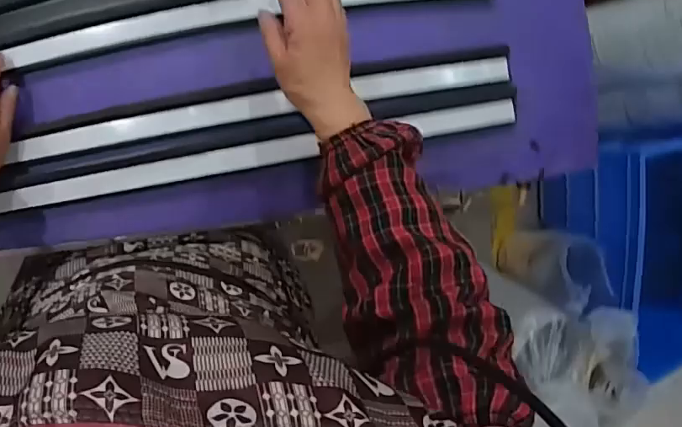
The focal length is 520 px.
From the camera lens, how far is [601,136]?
1137mm

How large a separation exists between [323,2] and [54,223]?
343 mm

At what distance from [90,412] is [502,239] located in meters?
1.389

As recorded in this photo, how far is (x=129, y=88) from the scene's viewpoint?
456 mm

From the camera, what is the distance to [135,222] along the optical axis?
0.493 metres

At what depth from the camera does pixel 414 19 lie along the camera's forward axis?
507 millimetres

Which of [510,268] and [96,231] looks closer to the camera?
[96,231]

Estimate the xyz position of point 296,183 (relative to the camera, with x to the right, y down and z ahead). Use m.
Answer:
(-0.045, -0.030, 0.523)

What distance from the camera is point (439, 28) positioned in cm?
51.6

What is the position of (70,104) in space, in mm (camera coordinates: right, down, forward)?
(-260, -108, 446)

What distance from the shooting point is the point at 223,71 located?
0.472 metres

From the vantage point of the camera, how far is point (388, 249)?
1.188 feet

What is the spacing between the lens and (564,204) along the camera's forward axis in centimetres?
132.8

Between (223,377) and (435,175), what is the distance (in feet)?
1.291

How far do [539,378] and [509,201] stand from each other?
1.940 ft

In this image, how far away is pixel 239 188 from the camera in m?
0.509

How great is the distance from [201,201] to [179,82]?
0.120 m

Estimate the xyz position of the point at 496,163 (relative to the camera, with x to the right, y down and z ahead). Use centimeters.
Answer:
(18.1, -5.4, 57.6)

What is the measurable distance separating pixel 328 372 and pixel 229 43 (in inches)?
13.64
